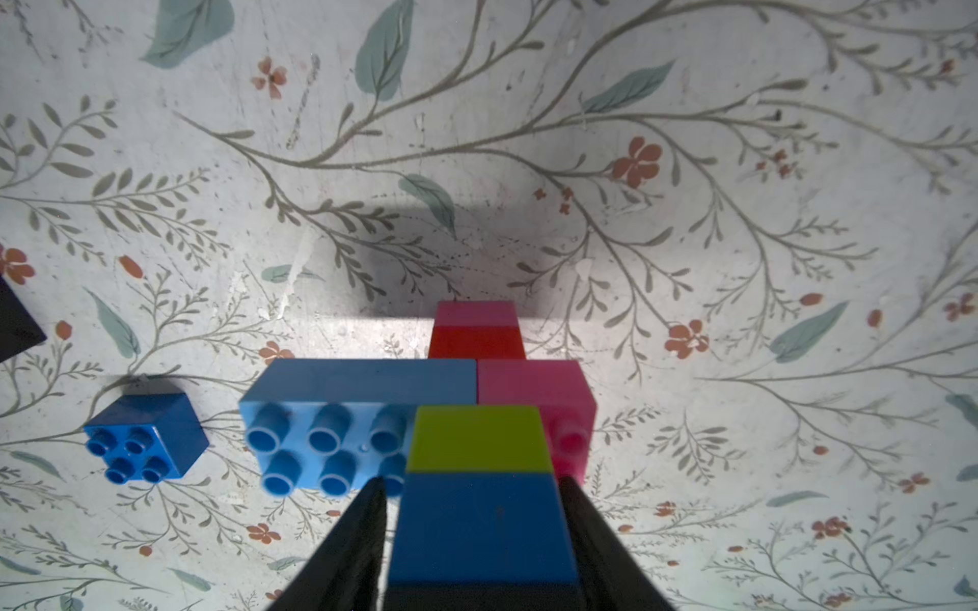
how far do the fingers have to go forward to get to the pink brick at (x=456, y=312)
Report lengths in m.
0.05
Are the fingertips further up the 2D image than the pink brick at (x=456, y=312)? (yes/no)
no
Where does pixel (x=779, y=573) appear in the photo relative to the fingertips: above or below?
below
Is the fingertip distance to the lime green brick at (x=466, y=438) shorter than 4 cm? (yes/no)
yes
